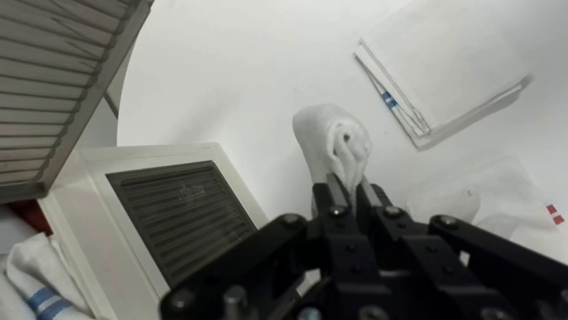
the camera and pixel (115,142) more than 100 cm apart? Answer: No.
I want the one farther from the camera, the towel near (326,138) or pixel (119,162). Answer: Pixel (119,162) lies farther out.
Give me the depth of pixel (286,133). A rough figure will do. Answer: The depth is 53 cm.
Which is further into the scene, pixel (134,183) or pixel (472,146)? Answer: Pixel (472,146) is further away.
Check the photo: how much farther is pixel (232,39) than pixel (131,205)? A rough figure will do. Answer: 22 cm farther.
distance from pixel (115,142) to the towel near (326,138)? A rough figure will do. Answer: They're about 76 cm apart.
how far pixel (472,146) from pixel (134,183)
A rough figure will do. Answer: approx 42 cm
